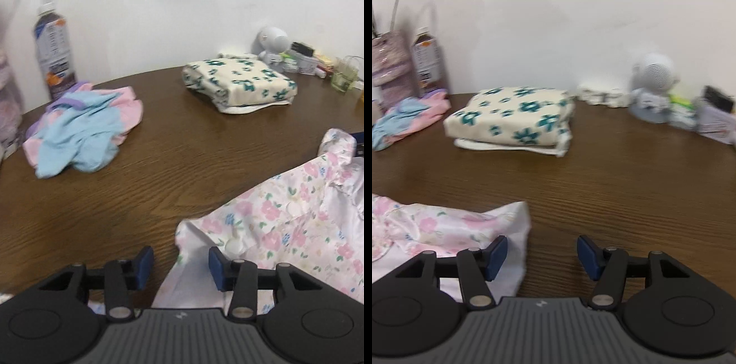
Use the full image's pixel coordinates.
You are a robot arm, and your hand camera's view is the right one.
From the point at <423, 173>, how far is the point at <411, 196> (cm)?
4.3
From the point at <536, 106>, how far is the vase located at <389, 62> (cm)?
48.4
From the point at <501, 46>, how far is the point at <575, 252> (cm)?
46.4
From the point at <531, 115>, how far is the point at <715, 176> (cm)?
28.6
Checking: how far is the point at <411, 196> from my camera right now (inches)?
8.6
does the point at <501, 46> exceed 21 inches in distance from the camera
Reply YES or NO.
NO
